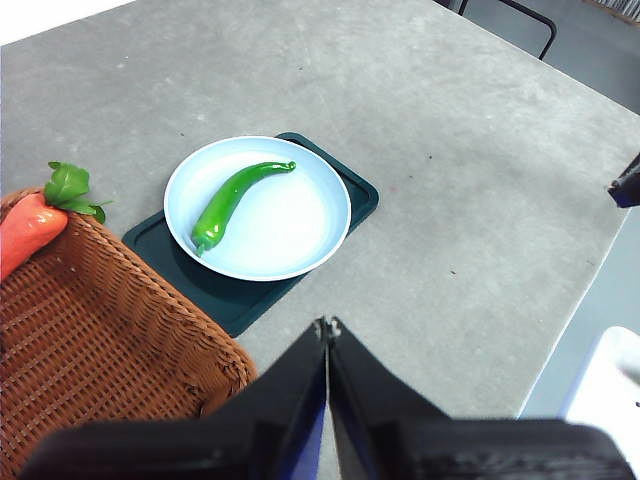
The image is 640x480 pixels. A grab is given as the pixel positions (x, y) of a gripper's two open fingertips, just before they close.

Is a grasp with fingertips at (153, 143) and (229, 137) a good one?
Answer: No

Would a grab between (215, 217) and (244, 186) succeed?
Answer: No

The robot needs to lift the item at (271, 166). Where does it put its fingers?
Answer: [[161, 219], [246, 209]]

